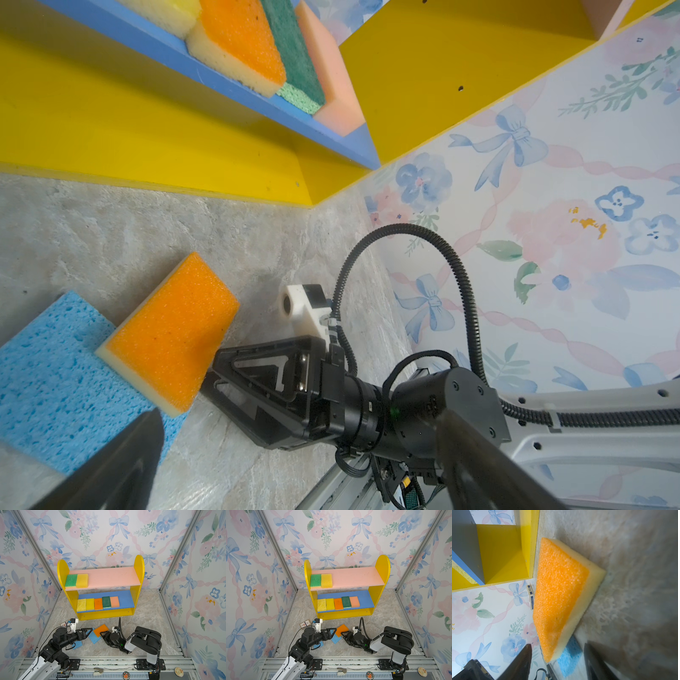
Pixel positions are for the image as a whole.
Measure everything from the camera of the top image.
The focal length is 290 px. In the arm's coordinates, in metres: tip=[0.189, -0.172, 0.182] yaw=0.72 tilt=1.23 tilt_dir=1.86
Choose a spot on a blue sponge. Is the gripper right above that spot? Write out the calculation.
Blue sponge: at (43, 379)
Where the gripper would land: (95, 442)
Gap right in the picture ~ -0.043 m
Gap up in the picture ~ 0.028 m
Picture right, in the arm's axes = (cos(yaw), sin(yaw)) = (cos(0.72), sin(0.72)) = (0.752, 0.659)
Picture up, in the arm's axes = (-sin(yaw), cos(yaw)) = (-0.659, 0.752)
Move = gap right * picture right + gap up * picture up = -0.043 * (0.752, 0.659) + 0.028 * (-0.659, 0.752) = (-0.051, -0.007) m
Goal = tip + move = (0.189, -0.172) + (-0.051, -0.007) = (0.138, -0.179) m
Length of the move = sqrt((-0.051)**2 + (-0.007)**2) = 0.051 m
Lined up (within 0.02 m)? 0.051 >= 0.02, so no
